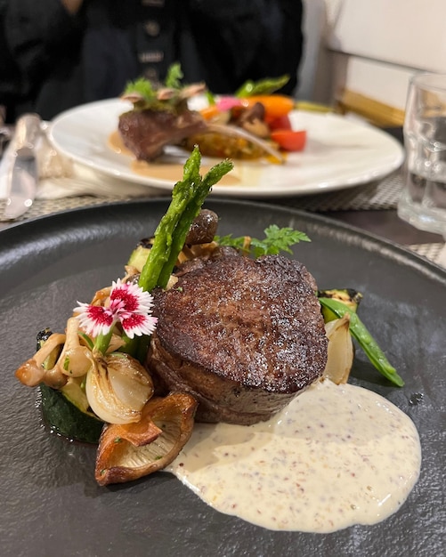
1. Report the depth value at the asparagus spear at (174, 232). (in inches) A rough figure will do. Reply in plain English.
Looking through the camera, the asparagus spear at (174, 232) is about 14in away.
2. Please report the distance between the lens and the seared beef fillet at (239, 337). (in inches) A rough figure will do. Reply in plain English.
The range from the camera to the seared beef fillet at (239, 337) is 14in.
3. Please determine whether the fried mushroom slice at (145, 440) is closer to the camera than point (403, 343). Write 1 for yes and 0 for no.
1
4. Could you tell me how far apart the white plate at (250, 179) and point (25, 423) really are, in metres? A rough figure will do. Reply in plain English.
Going straight from the white plate at (250, 179) to point (25, 423) covers 0.29m.
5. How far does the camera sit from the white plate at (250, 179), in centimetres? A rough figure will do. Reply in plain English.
The depth of the white plate at (250, 179) is 58cm.
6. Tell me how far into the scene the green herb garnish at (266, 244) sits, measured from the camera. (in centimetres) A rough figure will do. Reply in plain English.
From the viewpoint of this photo, the green herb garnish at (266, 244) is 41cm away.
